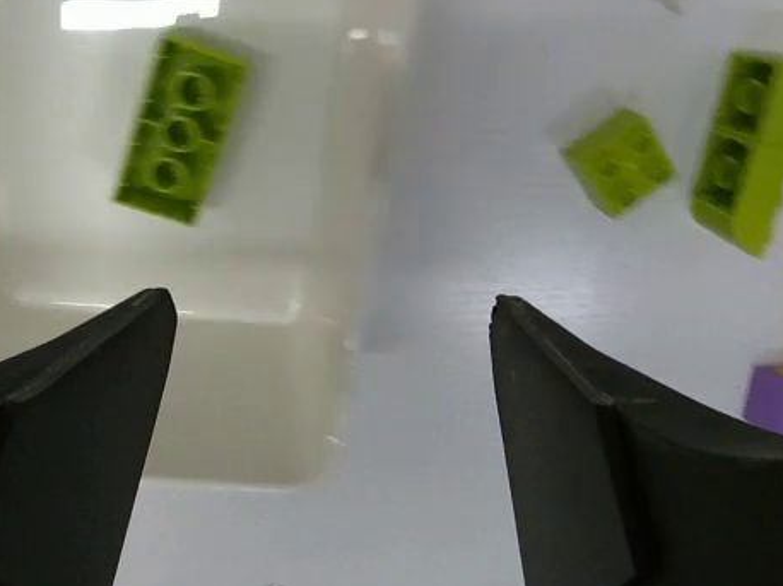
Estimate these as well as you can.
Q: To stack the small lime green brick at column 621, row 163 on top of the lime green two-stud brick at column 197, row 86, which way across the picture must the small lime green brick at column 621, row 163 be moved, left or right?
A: Left
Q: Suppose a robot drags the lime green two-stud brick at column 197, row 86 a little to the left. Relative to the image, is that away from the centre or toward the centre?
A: Away from the centre
